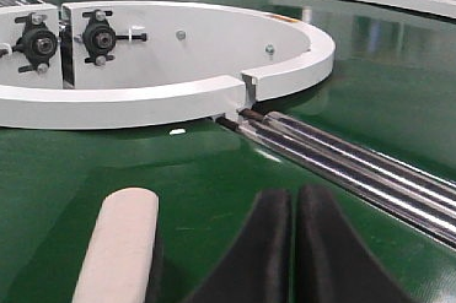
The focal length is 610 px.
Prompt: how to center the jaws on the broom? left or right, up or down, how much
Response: Left: 94mm, then down: 146mm

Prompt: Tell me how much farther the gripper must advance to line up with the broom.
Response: 166mm

